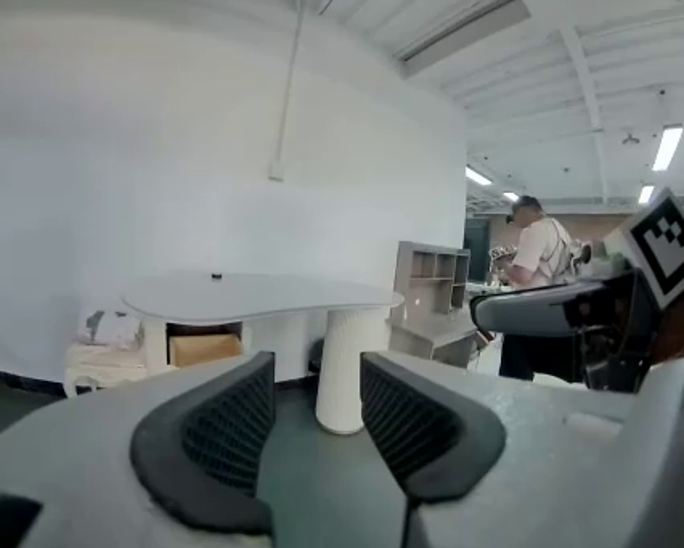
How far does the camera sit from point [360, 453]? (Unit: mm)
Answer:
Point [360, 453] sits about 1100 mm away.
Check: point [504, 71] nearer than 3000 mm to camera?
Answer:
Yes.
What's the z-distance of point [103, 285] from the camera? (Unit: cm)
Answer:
That's 83.7 cm.
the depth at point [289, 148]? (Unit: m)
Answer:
The camera is 1.238 m from point [289, 148].
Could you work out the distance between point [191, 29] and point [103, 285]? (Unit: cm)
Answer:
About 144.3 cm, straight-line.
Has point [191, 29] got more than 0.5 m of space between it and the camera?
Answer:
Yes.
